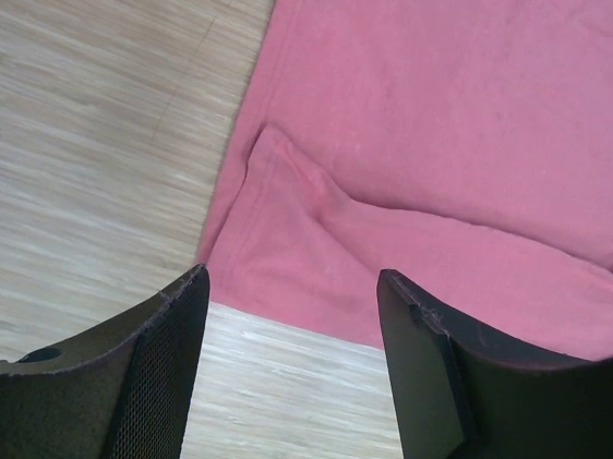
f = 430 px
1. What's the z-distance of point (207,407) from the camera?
approximately 32.9 cm
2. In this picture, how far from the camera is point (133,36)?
approximately 29.6 cm
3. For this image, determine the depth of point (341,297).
approximately 34.1 cm
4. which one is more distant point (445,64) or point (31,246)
point (445,64)
